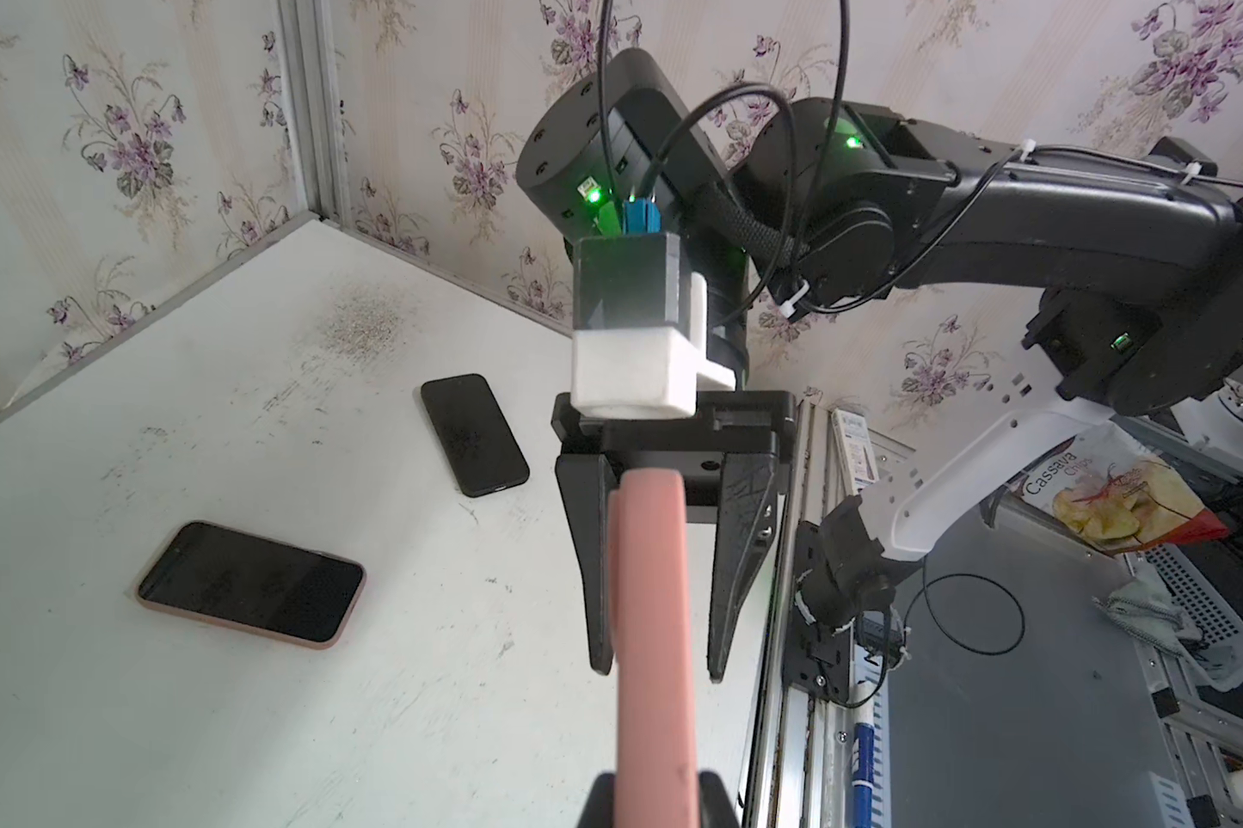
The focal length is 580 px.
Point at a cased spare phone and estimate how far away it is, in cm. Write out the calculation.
Pixel: (252, 582)
Opposite edges: (238, 629), (261, 537)
Size in the image = √((261 − 238)² + (629 − 537)²) = 95 px
Real size ≈ 7.4 cm
Distance from the camera = focal length × real size ÷ size in the image = 580 × 7.4 ÷ 95 = 45.2 cm
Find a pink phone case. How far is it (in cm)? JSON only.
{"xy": [649, 635], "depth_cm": 8.4}
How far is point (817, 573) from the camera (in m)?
0.602
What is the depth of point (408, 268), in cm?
77.0
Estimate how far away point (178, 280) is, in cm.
66.4
